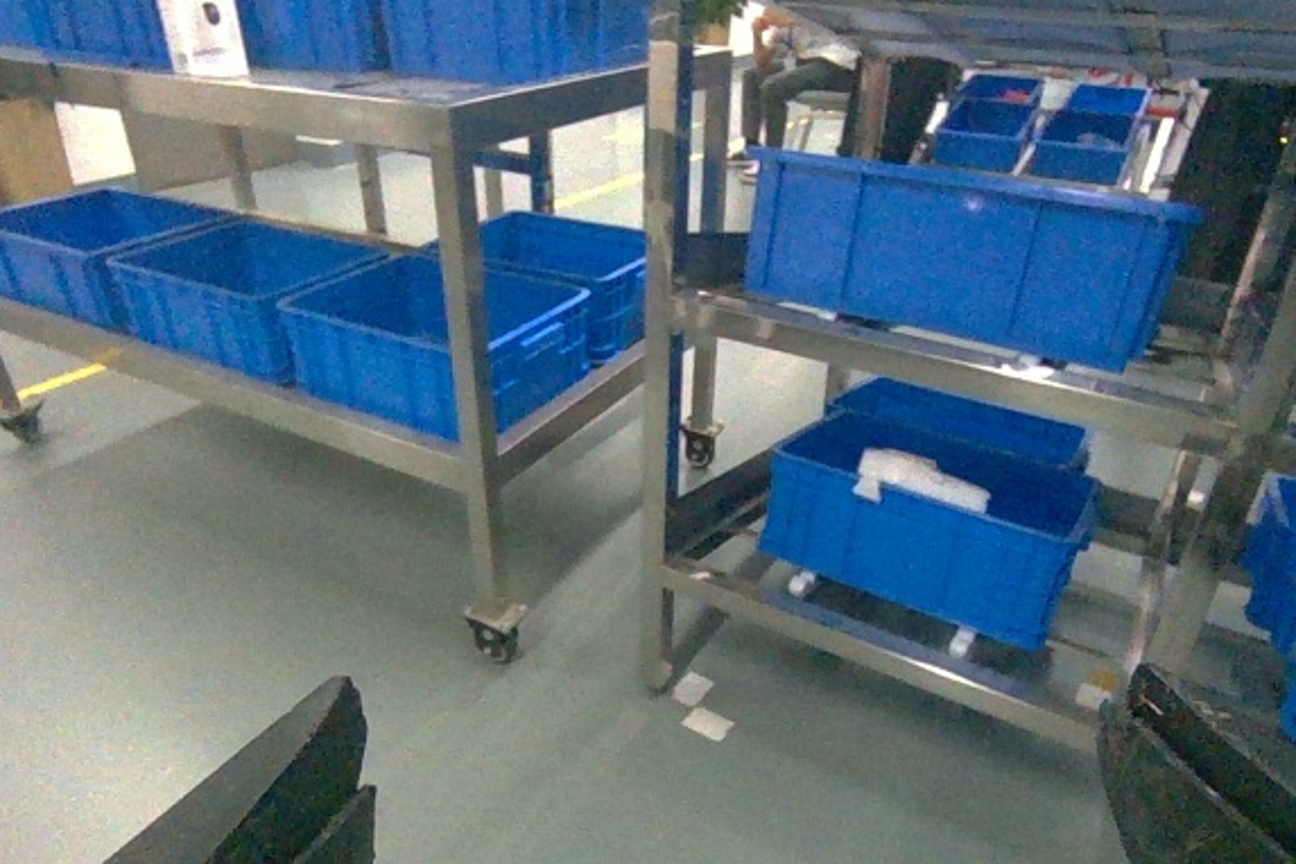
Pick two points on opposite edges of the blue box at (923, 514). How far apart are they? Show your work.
Physical size ≈ 40.9 cm
Edge pixels: (775, 461), (1071, 568)
Size in the image = √((1071 − 775)² + (568 − 461)²) = 315 px
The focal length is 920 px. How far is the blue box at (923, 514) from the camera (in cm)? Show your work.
Distance from the camera = focal length × physical size ÷ size in the image = 920 × 40.9 ÷ 315 = 119.5 cm
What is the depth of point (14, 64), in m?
1.511
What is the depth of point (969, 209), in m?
0.970
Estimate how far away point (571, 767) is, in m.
1.346
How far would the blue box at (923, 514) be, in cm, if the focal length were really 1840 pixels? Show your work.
Distance from the camera = focal length × physical size ÷ size in the image = 1840 × 40.9 ÷ 315 = 238.9 cm
